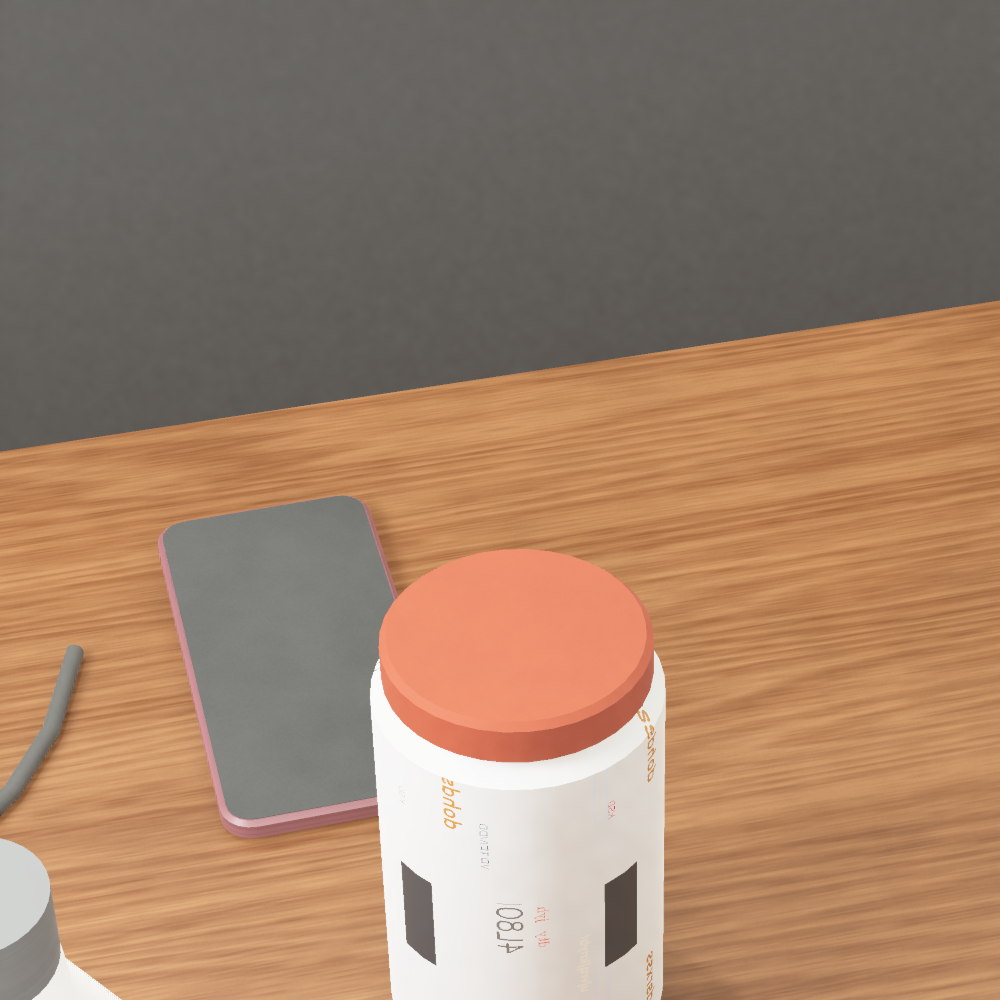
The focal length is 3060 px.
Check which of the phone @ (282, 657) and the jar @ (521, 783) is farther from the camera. the phone
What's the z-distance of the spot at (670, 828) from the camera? 984 millimeters
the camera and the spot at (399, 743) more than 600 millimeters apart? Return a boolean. true
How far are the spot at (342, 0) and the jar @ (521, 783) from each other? 590 millimeters
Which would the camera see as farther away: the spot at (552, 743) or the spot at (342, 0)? the spot at (342, 0)
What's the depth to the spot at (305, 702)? 1023 millimeters
